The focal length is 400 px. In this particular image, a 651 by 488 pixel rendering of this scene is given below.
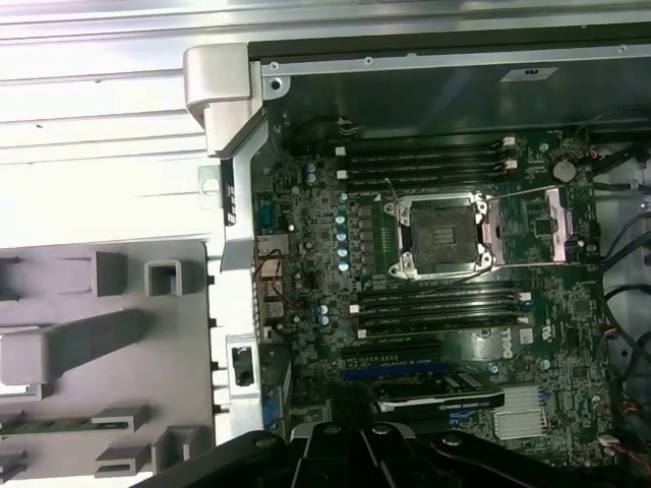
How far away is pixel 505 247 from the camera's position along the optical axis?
360mm

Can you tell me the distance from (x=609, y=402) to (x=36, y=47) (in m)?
0.625

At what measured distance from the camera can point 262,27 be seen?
0.382 m

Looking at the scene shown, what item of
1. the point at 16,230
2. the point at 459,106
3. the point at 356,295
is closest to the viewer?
the point at 459,106

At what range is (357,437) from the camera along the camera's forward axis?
119mm

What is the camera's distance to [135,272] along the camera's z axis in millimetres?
367

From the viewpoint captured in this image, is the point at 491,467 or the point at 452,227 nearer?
the point at 491,467

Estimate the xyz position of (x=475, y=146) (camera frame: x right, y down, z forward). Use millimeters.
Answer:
(135, -92, 361)

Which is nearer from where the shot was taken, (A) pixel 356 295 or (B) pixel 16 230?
(A) pixel 356 295

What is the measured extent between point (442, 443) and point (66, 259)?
1.222 ft

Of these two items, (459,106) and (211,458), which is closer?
(211,458)

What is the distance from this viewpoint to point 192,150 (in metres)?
0.377

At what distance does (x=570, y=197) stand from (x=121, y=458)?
18.04 inches

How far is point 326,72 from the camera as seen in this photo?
21.1 cm

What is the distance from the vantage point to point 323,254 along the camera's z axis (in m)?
0.357

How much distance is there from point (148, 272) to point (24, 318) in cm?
13.9

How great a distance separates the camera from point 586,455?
356mm

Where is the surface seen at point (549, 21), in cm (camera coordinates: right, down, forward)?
(21.8, -22.1, 38.7)

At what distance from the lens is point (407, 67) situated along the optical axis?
0.698 feet

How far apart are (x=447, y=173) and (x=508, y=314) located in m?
0.137

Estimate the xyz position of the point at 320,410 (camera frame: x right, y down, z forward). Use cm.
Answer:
(-0.4, 14.1, 35.1)

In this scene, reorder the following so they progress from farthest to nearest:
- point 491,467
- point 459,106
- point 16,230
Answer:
point 16,230 > point 459,106 > point 491,467

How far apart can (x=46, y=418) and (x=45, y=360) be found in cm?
18.6
